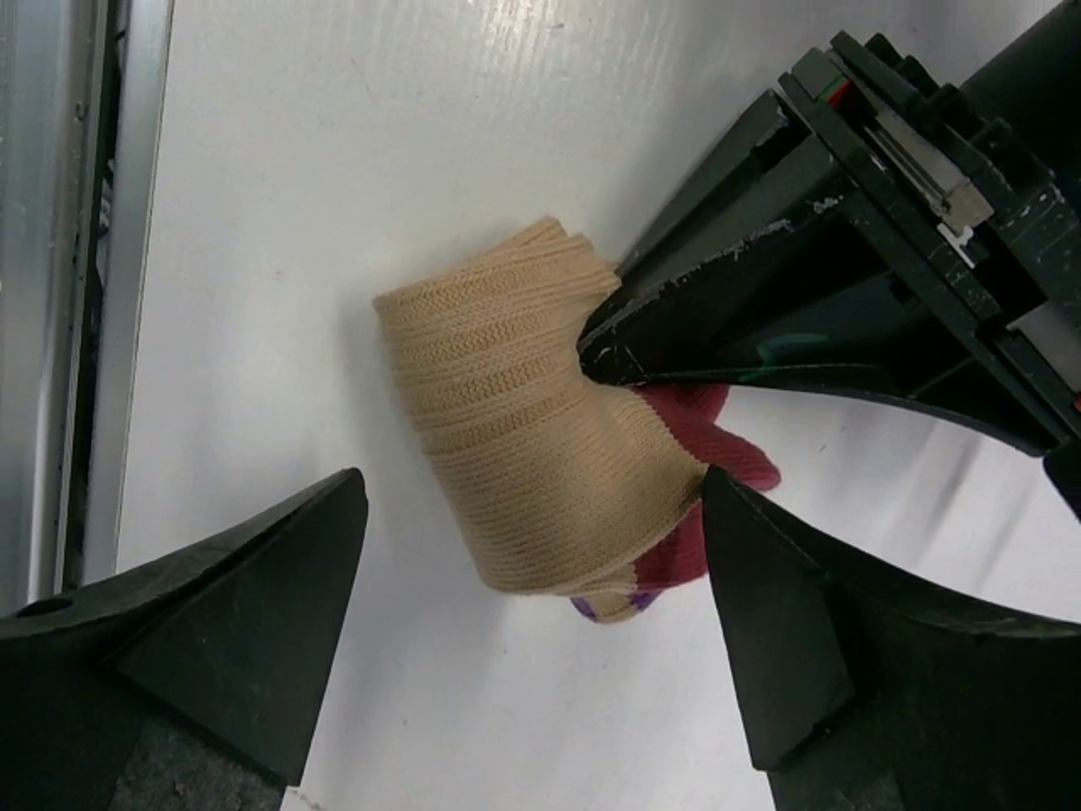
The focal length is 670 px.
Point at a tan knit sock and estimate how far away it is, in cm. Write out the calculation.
Position in the image: (564, 477)
Endpoints: (471, 260), (628, 597)
Apparent span = sqrt((628 - 471)^2 + (597 - 260)^2) = 372 px
Actual span ≈ 8.7 cm
Depth = focal length * actual span / apparent span = 670 * 8.7 / 372 = 15.7 cm
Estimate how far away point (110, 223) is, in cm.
14.9
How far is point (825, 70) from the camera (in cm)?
14.5
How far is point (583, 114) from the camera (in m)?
0.171
